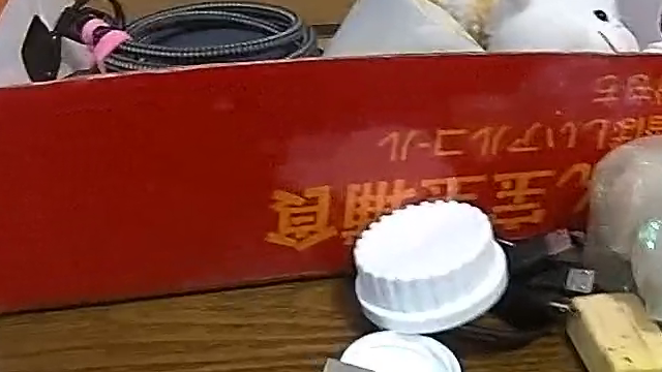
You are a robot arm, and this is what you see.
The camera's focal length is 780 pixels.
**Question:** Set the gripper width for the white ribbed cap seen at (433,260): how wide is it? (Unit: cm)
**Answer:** About 4.0 centimeters

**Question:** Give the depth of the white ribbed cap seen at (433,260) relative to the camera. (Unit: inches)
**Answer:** About 7.8 inches

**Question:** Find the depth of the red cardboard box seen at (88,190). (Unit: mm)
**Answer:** About 199 millimeters

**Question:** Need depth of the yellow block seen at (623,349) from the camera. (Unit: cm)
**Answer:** About 19.5 centimeters

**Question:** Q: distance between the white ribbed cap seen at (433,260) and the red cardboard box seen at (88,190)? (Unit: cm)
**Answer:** About 9.3 centimeters

